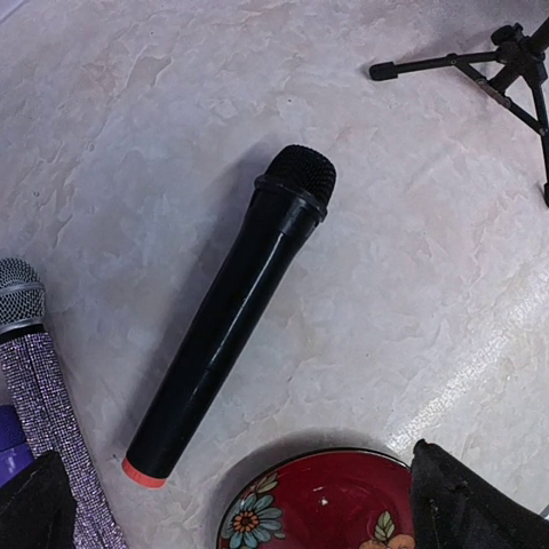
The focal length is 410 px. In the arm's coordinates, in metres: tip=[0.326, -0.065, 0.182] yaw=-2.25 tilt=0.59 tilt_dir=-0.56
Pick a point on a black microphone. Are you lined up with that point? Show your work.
Black microphone: pixel (294, 191)
Where the gripper would land: (259, 384)
Error right in the picture ≈ 0.025 m
Error up in the picture ≈ 0.115 m
Picture right, in the arm's axes = (cos(yaw), sin(yaw)) = (cos(-2.25), sin(-2.25)) = (-0.628, -0.778)
Picture up, in the arm's axes = (-sin(yaw), cos(yaw)) = (0.778, -0.628)
Move = error right · picture right + error up · picture up = 0.025 · (-0.628, -0.778) + 0.115 · (0.778, -0.628) = (0.074, -0.092) m
Target = tip + move = (0.326, -0.065) + (0.074, -0.092) = (0.400, -0.157) m
Length of the move = √(0.074² + (-0.092)²) = 0.118 m
Lined up (within 0.02 m)? 0.118 ≥ 0.02, so no
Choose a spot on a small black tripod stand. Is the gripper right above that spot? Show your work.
Small black tripod stand: pixel (520, 52)
Where the gripper would land: (259, 384)
Error right in the picture ≈ 0.200 m
Error up in the picture ≈ 0.219 m
Picture right, in the arm's axes = (cos(yaw), sin(yaw)) = (cos(-2.25), sin(-2.25)) = (-0.628, -0.778)
Picture up, in the arm's axes = (-sin(yaw), cos(yaw)) = (0.778, -0.628)
Move = error right · picture right + error up · picture up = 0.200 · (-0.628, -0.778) + 0.219 · (0.778, -0.628) = (0.045, -0.293) m
Target = tip + move = (0.326, -0.065) + (0.045, -0.293) = (0.371, -0.358) m
Length of the move = √(0.045² + (-0.293)²) = 0.296 m
Lined up (within 0.02 m)? 0.296 ≥ 0.02, so no
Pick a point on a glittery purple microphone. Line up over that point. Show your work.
Glittery purple microphone: pixel (12, 288)
Where the gripper would land: (259, 384)
Error right in the picture ≈ -0.159 m
Error up in the picture ≈ 0.065 m
Picture right, in the arm's axes = (cos(yaw), sin(yaw)) = (cos(-2.25), sin(-2.25)) = (-0.628, -0.778)
Picture up, in the arm's axes = (-sin(yaw), cos(yaw)) = (0.778, -0.628)
Move = error right · picture right + error up · picture up = -0.159 · (-0.628, -0.778) + 0.065 · (0.778, -0.628) = (0.150, 0.083) m
Target = tip + move = (0.326, -0.065) + (0.150, 0.083) = (0.476, 0.018) m
Length of the move = √(0.150² + 0.083²) = 0.171 m
Lined up before moving (within 0.02 m)? 0.171 ≥ 0.02, so no
